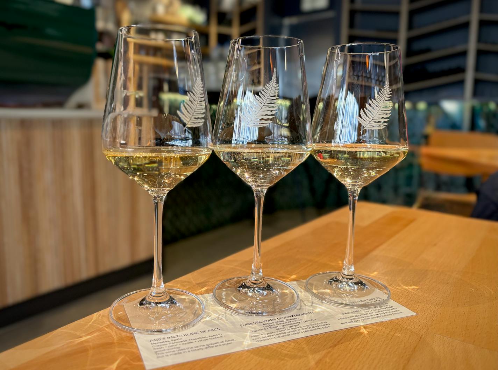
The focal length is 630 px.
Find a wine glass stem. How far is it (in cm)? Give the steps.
Position in the image: (158, 252)
Endpoints: (158, 195), (158, 300)
Apparent span = 300 − 195 = 105 px
Real span ≈ 8.6 cm
Distance = focal length × real span / apparent span = 630 × 8.6 / 105 = 51.6 cm
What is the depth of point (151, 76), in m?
0.494
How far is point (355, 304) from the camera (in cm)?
53.0
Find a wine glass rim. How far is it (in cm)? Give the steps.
Position in the image: (157, 27)
Endpoints: (117, 30), (196, 33)
Apparent span = √((196 − 117)² + (33 − 30)²) = 79 px
Real span ≈ 6.3 cm
Distance = focal length × real span / apparent span = 630 × 6.3 / 79 = 50.2 cm
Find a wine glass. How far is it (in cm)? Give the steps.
Position in the image: (157, 149)
Endpoints: (157, 25), (157, 332)
Apparent span = 332 − 25 = 307 px
Real span ≈ 24.1 cm
Distance = focal length × real span / apparent span = 630 × 24.1 / 307 = 49.5 cm
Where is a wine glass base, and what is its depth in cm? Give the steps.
Position in the image: (157, 313)
Endpoints: (109, 315), (204, 309)
Apparent span = √((204 − 109)² + (315 − 309)²) = 95 px
Real span ≈ 7.5 cm
Distance = focal length × real span / apparent span = 630 × 7.5 / 95 = 49.7 cm
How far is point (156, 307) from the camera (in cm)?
50.2
